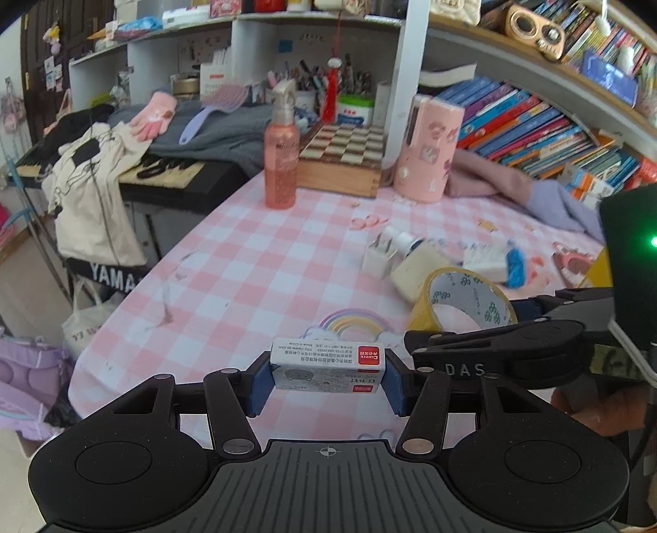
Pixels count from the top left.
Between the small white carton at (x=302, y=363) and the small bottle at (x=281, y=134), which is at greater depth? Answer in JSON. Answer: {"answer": "small bottle"}
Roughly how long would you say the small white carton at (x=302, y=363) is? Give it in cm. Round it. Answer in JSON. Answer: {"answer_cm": 5}
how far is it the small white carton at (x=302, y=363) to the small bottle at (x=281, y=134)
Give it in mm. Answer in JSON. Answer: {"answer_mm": 296}
